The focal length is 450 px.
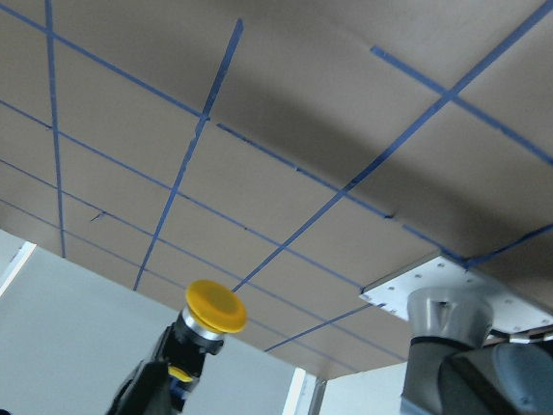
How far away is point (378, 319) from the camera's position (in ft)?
3.365

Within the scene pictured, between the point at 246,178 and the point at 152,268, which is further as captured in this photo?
the point at 152,268

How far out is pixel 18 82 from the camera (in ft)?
2.411

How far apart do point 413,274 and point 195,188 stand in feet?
1.383

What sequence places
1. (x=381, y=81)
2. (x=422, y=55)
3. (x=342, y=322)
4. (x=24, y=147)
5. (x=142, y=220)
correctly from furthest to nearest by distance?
1. (x=342, y=322)
2. (x=142, y=220)
3. (x=24, y=147)
4. (x=381, y=81)
5. (x=422, y=55)

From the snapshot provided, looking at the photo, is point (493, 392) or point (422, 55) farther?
point (422, 55)

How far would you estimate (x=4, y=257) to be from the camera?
2.319 metres

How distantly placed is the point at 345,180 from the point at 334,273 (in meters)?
0.299

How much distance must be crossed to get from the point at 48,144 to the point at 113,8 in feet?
1.368

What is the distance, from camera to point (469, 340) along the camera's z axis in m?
0.743

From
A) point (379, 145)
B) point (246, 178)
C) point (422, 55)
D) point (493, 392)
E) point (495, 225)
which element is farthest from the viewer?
point (246, 178)

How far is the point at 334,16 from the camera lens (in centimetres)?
46.8

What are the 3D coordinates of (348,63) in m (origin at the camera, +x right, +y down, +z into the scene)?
(0.081, -0.162, 0.507)

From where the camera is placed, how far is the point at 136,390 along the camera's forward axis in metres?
0.126

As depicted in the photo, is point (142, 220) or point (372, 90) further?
point (142, 220)

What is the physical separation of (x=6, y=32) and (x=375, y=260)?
697 millimetres

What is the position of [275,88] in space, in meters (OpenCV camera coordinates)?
(-0.001, -0.152, 0.571)

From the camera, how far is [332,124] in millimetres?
589

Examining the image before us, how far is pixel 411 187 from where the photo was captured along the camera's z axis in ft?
2.094

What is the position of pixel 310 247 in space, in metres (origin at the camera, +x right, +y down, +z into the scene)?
(0.065, 0.077, 0.864)

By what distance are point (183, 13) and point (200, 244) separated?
57.9 centimetres

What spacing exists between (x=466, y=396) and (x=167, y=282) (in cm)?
121.2

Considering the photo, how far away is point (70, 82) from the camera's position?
2.268 feet
